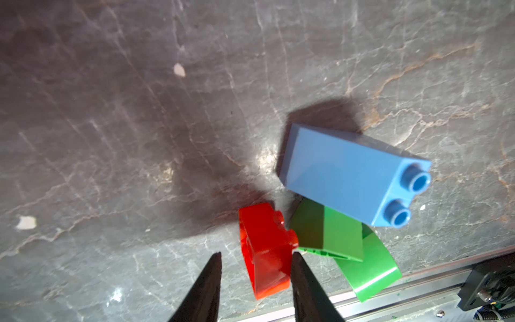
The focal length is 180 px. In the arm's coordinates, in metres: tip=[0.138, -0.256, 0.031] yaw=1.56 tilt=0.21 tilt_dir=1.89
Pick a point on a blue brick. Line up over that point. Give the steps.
Blue brick: at (348, 179)
Spot straight below the gripper: (254, 264)
Offset right in the picture ≈ 0.044 m
Offset up in the picture ≈ 0.043 m
Picture right, in the arm's axes = (cos(yaw), sin(yaw)) = (cos(1.56), sin(1.56)) = (0.011, 1.000)
Picture up, in the arm's axes = (-sin(yaw), cos(yaw)) = (-1.000, 0.011)
Move = offset right · picture right + offset up · picture up = 0.044 · (0.011, 1.000) + 0.043 · (-1.000, 0.011) = (-0.043, 0.044) m
Goal = tip + move = (0.138, -0.256) + (-0.043, 0.044) = (0.095, -0.212) m
Distance to move = √((-0.043)² + 0.044²) = 0.062 m
Lined up before moving (within 0.02 m)? 0.062 ≥ 0.02, so no
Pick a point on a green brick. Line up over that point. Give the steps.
Green brick: at (329, 231)
Spot straight below the gripper: (254, 264)
Offset right in the picture ≈ 0.041 m
Offset up in the picture ≈ 0.012 m
Picture right, in the arm's axes = (cos(yaw), sin(yaw)) = (cos(1.56), sin(1.56)) = (0.011, 1.000)
Picture up, in the arm's axes = (-sin(yaw), cos(yaw)) = (-1.000, 0.011)
Move = offset right · picture right + offset up · picture up = 0.041 · (0.011, 1.000) + 0.012 · (-1.000, 0.011) = (-0.012, 0.041) m
Goal = tip + move = (0.138, -0.256) + (-0.012, 0.041) = (0.126, -0.215) m
Distance to move = √((-0.012)² + 0.041²) = 0.043 m
Lined up before moving (within 0.02 m)? 0.043 ≥ 0.02, so no
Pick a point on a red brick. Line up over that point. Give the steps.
Red brick: at (264, 251)
Spot straight below the gripper: (254, 264)
Offset right in the picture ≈ 0.004 m
Offset up in the picture ≈ 0.013 m
Picture right, in the arm's axes = (cos(yaw), sin(yaw)) = (cos(1.56), sin(1.56)) = (0.011, 1.000)
Picture up, in the arm's axes = (-sin(yaw), cos(yaw)) = (-1.000, 0.011)
Move = offset right · picture right + offset up · picture up = 0.004 · (0.011, 1.000) + 0.013 · (-1.000, 0.011) = (-0.013, 0.004) m
Goal = tip + move = (0.138, -0.256) + (-0.013, 0.004) = (0.125, -0.252) m
Distance to move = √((-0.013)² + 0.004²) = 0.014 m
Lined up before moving (within 0.02 m)? 0.014 < 0.02, so yes
